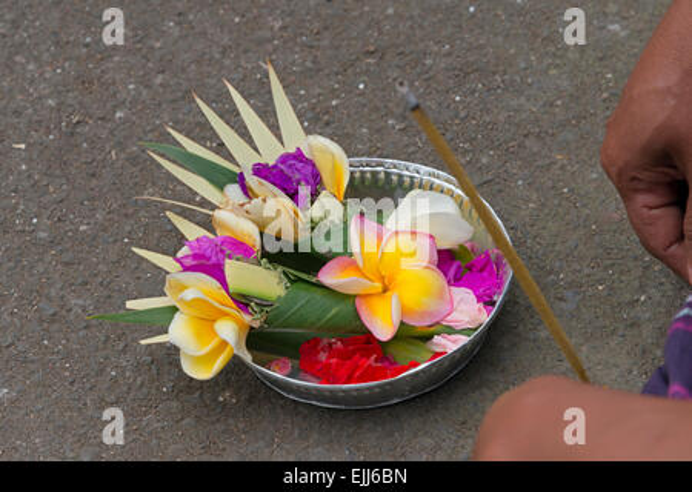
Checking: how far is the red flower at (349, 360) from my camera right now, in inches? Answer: 32.0 in
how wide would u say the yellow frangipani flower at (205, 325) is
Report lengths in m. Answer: 0.059 m
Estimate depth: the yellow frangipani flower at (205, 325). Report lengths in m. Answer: 0.798 m
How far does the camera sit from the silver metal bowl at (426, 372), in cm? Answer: 80.8 cm
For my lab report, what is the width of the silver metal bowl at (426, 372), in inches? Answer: 5.8 in
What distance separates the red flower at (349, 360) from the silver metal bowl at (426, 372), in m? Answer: 0.046 m
